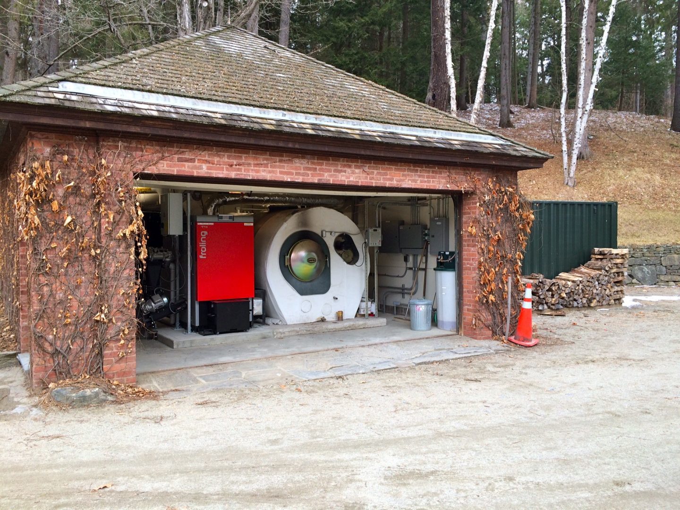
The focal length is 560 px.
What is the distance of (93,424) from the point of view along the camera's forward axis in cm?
537

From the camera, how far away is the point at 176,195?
886 cm

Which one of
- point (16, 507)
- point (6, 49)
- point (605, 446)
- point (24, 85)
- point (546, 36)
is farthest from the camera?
point (546, 36)

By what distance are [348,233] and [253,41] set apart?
4.00 meters

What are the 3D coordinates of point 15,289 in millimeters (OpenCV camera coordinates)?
(-4782, 512, 8250)

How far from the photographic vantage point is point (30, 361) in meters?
6.26

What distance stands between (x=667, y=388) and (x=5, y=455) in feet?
22.6

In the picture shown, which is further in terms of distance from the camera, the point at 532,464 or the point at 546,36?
the point at 546,36

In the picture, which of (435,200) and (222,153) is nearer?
(222,153)

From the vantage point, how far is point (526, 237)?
32.3 feet

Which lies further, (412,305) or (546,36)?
(546,36)

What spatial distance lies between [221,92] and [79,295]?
3.22 m

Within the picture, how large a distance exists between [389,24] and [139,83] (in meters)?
21.0

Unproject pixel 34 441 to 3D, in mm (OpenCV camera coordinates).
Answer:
(-2686, 1639, 4922)

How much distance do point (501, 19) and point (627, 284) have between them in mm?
17404

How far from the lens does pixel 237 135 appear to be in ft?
22.7

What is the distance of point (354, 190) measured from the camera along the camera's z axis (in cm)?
875

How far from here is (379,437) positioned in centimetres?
498

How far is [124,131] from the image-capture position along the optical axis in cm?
623

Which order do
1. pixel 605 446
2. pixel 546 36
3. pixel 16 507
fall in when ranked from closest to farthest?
pixel 16 507, pixel 605 446, pixel 546 36

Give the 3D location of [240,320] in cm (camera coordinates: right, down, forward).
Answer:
(-167, 111, 939)

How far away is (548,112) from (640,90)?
1133 cm

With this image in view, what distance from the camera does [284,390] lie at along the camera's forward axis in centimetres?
658
